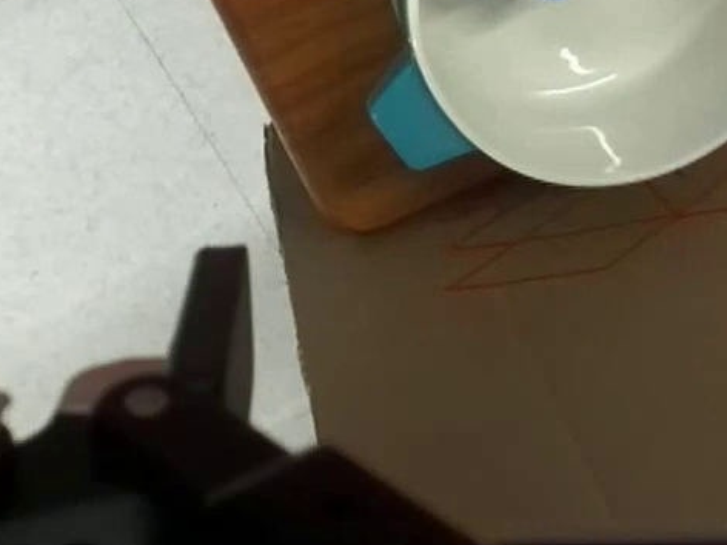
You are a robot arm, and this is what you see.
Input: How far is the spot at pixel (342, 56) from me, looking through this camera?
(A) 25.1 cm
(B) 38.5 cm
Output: (B) 38.5 cm
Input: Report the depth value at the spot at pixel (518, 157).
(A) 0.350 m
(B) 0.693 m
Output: (A) 0.350 m
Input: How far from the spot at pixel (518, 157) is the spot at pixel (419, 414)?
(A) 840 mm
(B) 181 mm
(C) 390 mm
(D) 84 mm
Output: (D) 84 mm
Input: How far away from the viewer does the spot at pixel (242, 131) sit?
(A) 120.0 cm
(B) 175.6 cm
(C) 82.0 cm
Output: (A) 120.0 cm
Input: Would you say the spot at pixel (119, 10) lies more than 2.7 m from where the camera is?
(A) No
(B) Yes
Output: (A) No
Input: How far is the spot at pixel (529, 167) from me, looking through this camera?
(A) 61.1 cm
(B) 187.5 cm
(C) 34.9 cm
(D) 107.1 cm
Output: (C) 34.9 cm
